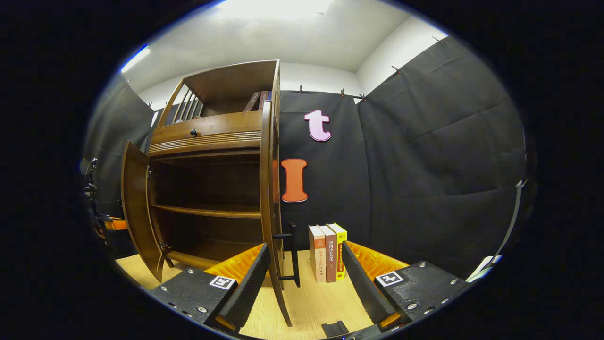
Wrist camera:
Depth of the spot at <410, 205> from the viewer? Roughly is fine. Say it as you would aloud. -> twenty-eight inches
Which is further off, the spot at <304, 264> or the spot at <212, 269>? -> the spot at <304, 264>
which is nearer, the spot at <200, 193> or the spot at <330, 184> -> the spot at <200, 193>
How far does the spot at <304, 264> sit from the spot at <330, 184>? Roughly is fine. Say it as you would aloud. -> twenty-four inches
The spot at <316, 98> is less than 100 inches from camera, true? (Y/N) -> Y
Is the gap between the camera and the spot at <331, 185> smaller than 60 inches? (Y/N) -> Y
